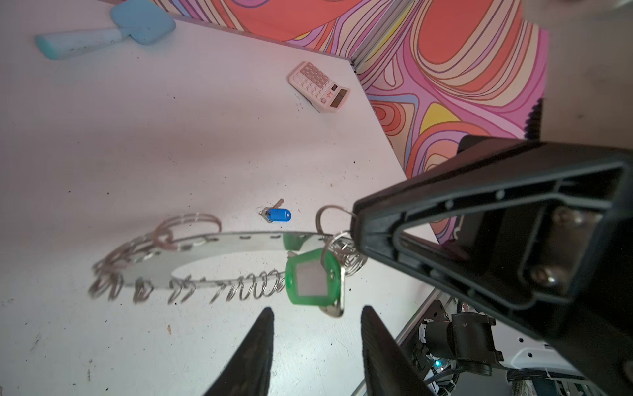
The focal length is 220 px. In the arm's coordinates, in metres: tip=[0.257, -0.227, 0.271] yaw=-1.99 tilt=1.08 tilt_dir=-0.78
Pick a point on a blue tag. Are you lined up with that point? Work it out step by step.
Blue tag: pixel (278, 215)
Where the gripper would land, going straight down: (203, 325)
Offset right in the picture ~ 0.084 m
Offset up in the picture ~ 0.159 m
Picture right, in the arm's axes = (cos(yaw), sin(yaw)) = (cos(-1.99), sin(-1.99)) = (-0.407, -0.913)
Picture up, in the arm's axes = (-sin(yaw), cos(yaw)) = (0.913, -0.407)
Move = offset right * picture right + offset up * picture up = 0.084 * (-0.407, -0.913) + 0.159 * (0.913, -0.407) = (0.111, -0.141) m
New position = tip + move = (0.257, -0.227) + (0.111, -0.141) = (0.368, -0.368) m
Length of the move = sqrt(0.111**2 + (-0.141)**2) = 0.179 m
Lined up (within 0.02 m)? 0.179 >= 0.02, so no
